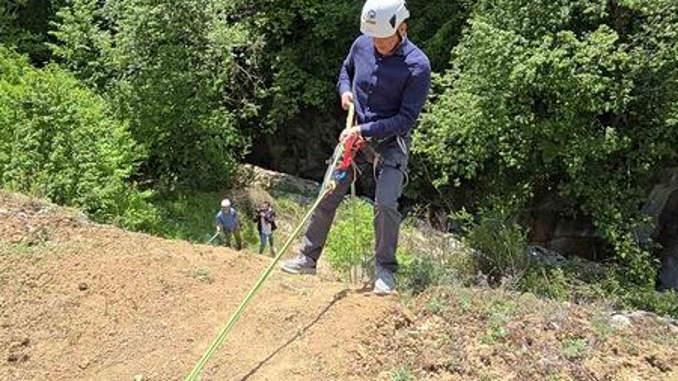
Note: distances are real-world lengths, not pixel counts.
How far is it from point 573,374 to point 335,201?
194 centimetres

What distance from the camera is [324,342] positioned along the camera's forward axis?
3.86 meters

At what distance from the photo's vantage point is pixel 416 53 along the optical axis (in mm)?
4306

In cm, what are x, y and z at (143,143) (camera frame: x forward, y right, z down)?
(1274, -381, -92)

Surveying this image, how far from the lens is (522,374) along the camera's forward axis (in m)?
3.65

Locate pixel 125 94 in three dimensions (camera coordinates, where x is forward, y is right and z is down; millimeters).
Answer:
(12669, -4163, -1891)

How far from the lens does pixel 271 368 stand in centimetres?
368

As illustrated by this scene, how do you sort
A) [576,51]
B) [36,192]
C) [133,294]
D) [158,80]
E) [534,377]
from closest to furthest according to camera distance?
[534,377], [133,294], [36,192], [576,51], [158,80]

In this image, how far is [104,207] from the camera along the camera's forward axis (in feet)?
29.4

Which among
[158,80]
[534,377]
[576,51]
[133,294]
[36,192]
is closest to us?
[534,377]

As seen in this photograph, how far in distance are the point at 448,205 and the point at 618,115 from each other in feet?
12.1

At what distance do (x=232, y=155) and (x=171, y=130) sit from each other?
6.08 feet

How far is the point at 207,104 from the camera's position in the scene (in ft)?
43.1

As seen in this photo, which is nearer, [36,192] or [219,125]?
[36,192]

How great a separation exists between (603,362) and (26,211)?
4294 millimetres

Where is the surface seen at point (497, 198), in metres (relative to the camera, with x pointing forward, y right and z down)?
(11.57, 2.79, 0.12)

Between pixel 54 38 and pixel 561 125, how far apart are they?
40.6 feet

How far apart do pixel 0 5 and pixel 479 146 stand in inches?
469

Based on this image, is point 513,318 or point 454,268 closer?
point 513,318

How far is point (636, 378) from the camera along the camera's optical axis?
12.0ft

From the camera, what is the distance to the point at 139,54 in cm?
1269

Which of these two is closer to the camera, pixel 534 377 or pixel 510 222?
pixel 534 377

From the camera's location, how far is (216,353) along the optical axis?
12.5 feet
